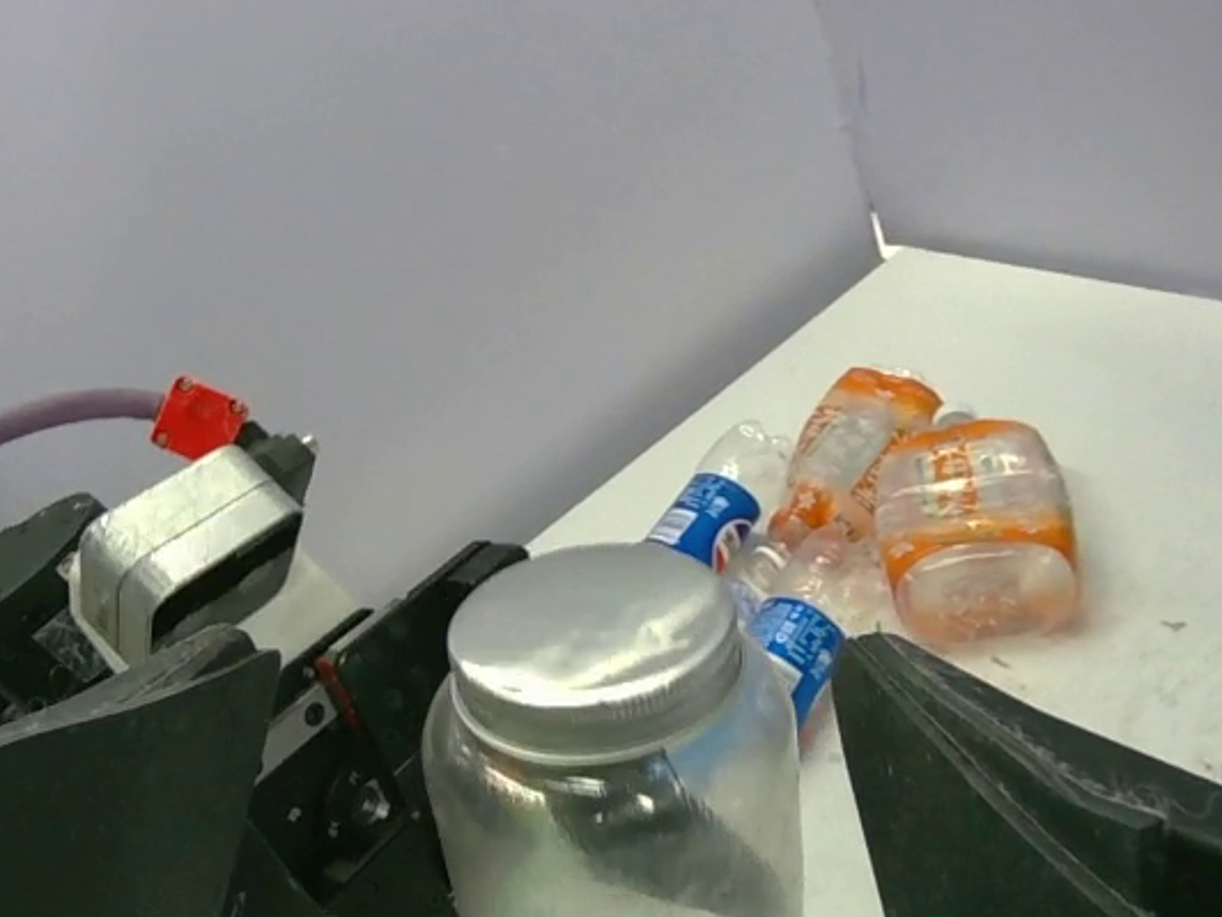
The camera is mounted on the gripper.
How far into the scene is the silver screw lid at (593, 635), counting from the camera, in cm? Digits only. 17.1
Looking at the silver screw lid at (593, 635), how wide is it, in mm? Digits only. 49
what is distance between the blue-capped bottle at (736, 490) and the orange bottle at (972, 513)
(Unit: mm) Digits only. 181
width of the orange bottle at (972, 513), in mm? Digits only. 104
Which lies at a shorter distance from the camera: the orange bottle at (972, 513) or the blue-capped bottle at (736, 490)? orange bottle
